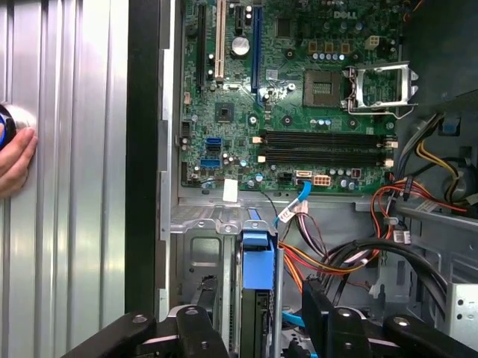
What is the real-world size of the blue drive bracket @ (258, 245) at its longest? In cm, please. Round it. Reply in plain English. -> At its longest, the blue drive bracket @ (258, 245) measures roughly 4 centimetres.
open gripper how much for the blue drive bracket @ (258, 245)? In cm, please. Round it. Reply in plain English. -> Edge to edge, the blue drive bracket @ (258, 245) spans 2 centimetres.
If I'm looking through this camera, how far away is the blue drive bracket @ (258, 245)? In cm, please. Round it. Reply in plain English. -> The depth of the blue drive bracket @ (258, 245) is 20 centimetres.
